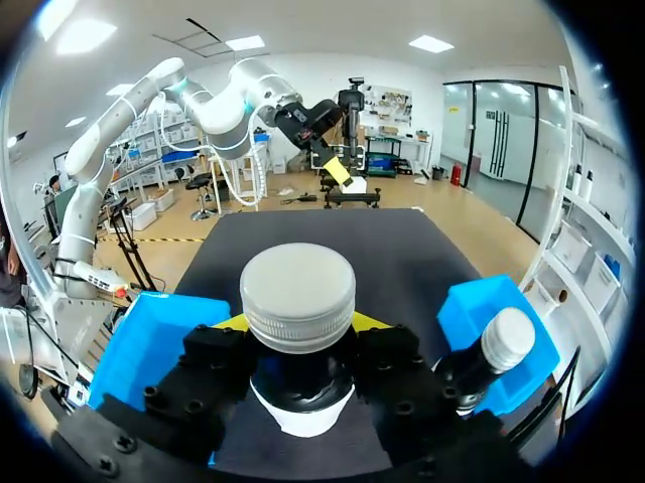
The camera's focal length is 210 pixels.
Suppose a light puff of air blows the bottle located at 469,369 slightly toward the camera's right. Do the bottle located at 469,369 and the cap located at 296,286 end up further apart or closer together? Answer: further apart
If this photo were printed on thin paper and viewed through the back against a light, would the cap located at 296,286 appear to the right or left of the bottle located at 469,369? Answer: right
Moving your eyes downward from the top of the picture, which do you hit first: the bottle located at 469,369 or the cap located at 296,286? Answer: the cap
